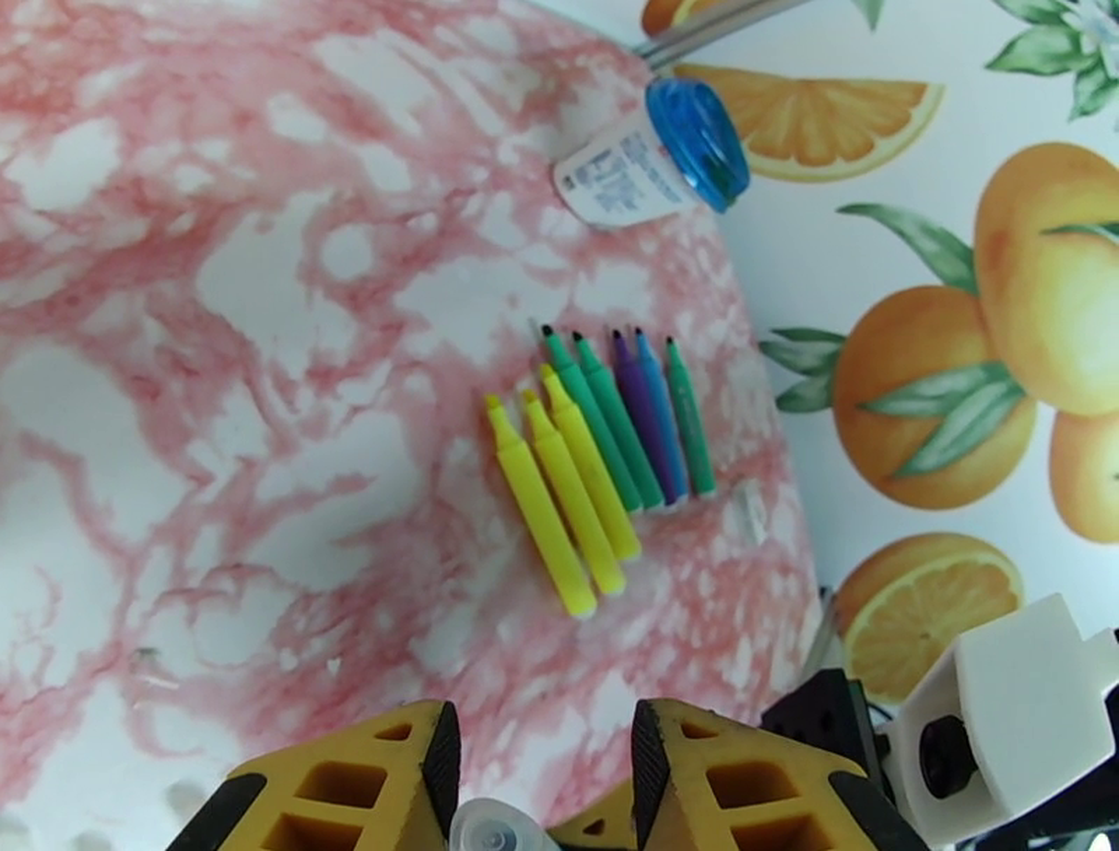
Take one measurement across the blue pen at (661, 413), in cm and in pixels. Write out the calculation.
True span ≈ 11.0 cm
Endpoints: (646, 339), (678, 497)
Span in the image = √((678 - 646)² + (497 - 339)²) = 161 px
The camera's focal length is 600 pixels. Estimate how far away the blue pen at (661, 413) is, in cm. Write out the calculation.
Distance from the camera = focal length × true span / span in the image = 600 × 11.0 / 161 = 41.0 cm
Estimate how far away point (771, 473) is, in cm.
57.6
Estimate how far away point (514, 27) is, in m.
0.379
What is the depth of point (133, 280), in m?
0.163
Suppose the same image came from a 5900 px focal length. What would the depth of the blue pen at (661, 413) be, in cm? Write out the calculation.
Distance from the camera = focal length × true span / span in the image = 5900 × 11.0 / 161 = 403.1 cm
